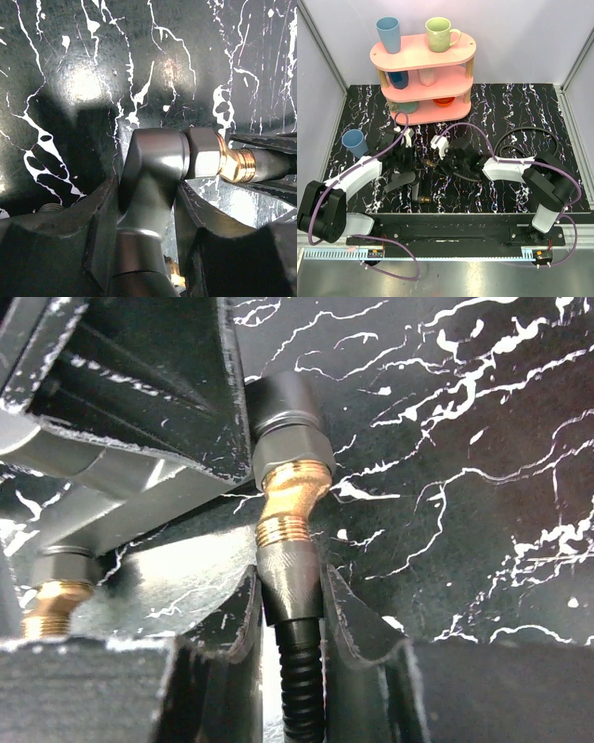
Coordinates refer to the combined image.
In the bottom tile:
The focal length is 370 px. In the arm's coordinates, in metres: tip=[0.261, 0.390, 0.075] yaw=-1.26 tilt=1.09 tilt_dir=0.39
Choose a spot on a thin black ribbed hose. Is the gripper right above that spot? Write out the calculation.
Thin black ribbed hose: at (299, 696)
Spot straight below the gripper: (296, 571)
Gap right in the picture ≈ 0.006 m
Gap up in the picture ≈ -0.041 m
Picture right, in the arm's axes = (cos(yaw), sin(yaw)) = (cos(-1.26), sin(-1.26)) = (0.306, -0.952)
Picture up, in the arm's axes = (-sin(yaw), cos(yaw)) = (0.952, 0.306)
Move = gap right × picture right + gap up × picture up = 0.006 × (0.306, -0.952) + (-0.041) × (0.952, 0.306) = (-0.037, -0.018) m
Goal = tip + move = (0.261, 0.390) + (-0.037, -0.018) = (0.224, 0.372) m
Distance to move = √((-0.037)² + (-0.018)²) = 0.041 m
Lined up (within 0.02 m)? 0.041 ≥ 0.02, so no
